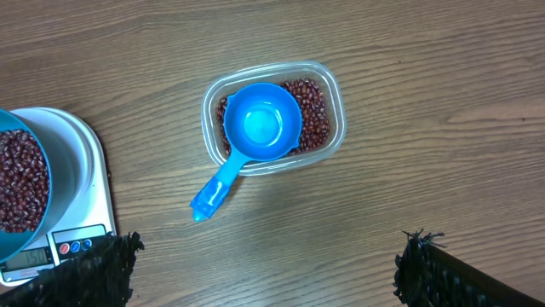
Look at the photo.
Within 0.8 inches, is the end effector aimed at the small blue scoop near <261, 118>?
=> No
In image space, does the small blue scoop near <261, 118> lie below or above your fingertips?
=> Above
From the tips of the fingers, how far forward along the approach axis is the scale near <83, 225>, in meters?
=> 0.21
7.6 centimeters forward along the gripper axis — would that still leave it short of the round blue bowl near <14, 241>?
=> Yes
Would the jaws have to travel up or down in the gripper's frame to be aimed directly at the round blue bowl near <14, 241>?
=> down
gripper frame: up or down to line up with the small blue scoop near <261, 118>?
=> down
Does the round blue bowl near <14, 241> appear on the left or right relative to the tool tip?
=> left
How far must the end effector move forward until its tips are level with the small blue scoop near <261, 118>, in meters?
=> 0.25
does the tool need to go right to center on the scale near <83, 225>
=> No
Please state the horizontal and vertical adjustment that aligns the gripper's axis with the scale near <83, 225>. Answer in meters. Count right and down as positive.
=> (-0.24, 0.16)
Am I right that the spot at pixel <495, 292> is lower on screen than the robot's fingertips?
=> Yes
